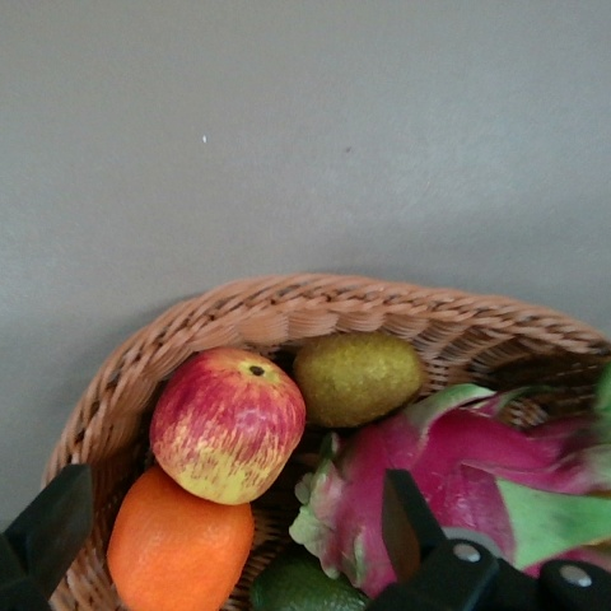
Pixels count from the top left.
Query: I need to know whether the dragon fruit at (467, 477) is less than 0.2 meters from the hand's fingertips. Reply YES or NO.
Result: YES
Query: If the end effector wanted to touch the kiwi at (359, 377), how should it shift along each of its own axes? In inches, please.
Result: right 2.1 inches, up 0.9 inches, forward 3.0 inches
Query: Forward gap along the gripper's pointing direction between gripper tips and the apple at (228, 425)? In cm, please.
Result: approx. 4.8 centimeters
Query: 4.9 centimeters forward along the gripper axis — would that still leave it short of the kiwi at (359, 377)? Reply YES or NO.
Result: YES
